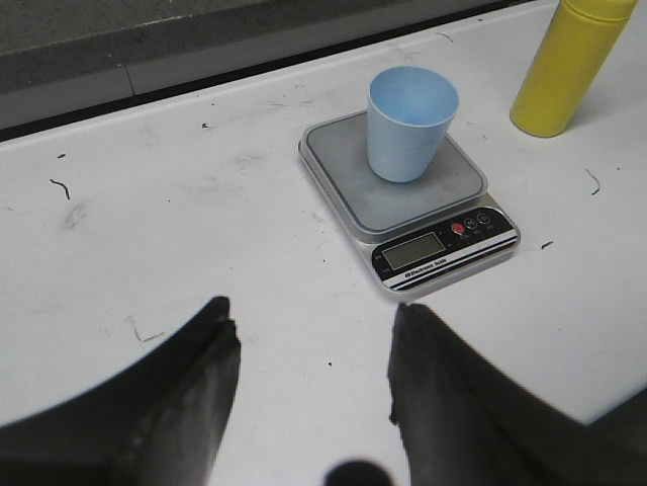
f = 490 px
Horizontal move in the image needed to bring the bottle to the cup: left.
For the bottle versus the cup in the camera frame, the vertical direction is up.
